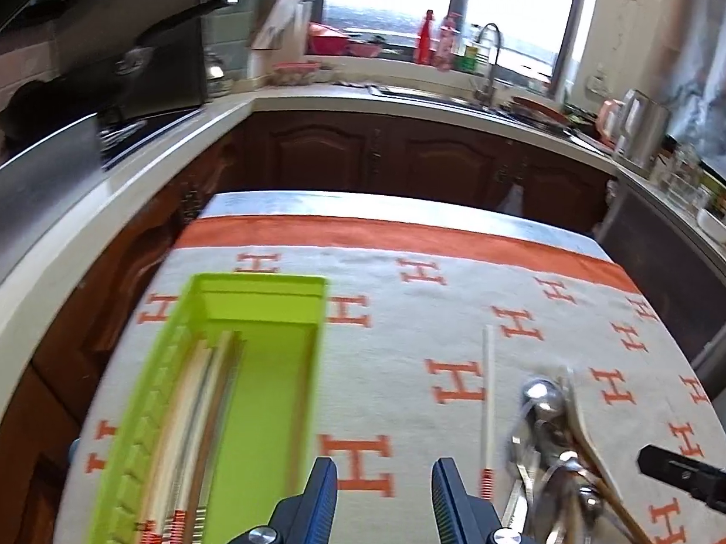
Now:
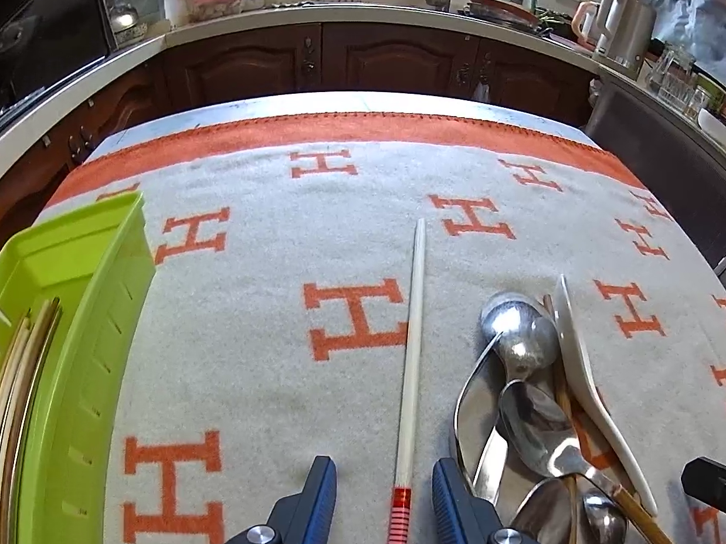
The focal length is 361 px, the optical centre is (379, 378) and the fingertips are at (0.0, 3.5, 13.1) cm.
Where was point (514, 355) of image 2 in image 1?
[542, 409]
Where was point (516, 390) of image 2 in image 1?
[543, 425]
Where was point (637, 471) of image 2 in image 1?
[610, 476]
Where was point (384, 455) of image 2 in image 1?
[477, 455]
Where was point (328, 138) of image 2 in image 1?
[420, 248]
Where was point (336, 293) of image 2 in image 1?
[445, 367]
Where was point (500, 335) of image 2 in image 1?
[534, 398]
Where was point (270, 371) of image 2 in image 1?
[413, 405]
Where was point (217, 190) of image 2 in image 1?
[351, 279]
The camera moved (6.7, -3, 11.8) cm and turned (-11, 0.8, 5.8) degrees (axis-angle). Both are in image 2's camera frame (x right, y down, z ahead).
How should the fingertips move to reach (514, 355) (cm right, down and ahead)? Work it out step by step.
Match in image 1: (542, 409)
Lens distortion: small
Corrected for the turn = (542, 409) rotated by (11, -0.8, -5.8) degrees = (536, 323)
Parallax in y = 323 − 355 = -32 px
Pixels from centre = 323 − 378 = -55 px
Depth = (focal length × move down − pixels from centre × move ahead) ÷ parallax = (361 × (-3) − (-55) × 11.8) ÷ (-32) = (-1083 − (-649)) ÷ (-32) = -434 ÷ (-32) = 13.6 cm
Right of the camera ≈ 5.3 cm
Down from the camera ≈ -0.9 cm
From the fingertips = (right, down, depth) − fingertips = (5.3, -0.9, 13.6) − (0.0, 3.5, 13.1) = (5.3, -4.4, 0.5) cm
Between the fingers? no
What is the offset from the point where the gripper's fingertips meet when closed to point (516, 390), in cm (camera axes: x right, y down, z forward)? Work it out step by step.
Match in image 1: (543, 425)
Lens distortion: small
Corrected for the turn = (543, 425) rotated by (11, -0.8, -5.8) degrees = (537, 339)
Parallax in y = 339 − 390 = -51 px
Pixels from centre = 339 − 378 = -39 px
Depth = (focal length × move down − pixels from centre × move ahead) ÷ parallax = (361 × (-3) − (-39) × 11.8) ÷ (-51) = (-1083 − (-460.2)) ÷ (-51) = -622.8 ÷ (-51) = 12.2 cm
Right of the camera ≈ 4.9 cm
Down from the camera ≈ 0.4 cm
From the fingertips = (right, down, depth) − fingertips = (4.9, 0.4, 12.2) − (0.0, 3.5, 13.1) = (4.9, -3.1, -0.9) cm
Between the fingers? no
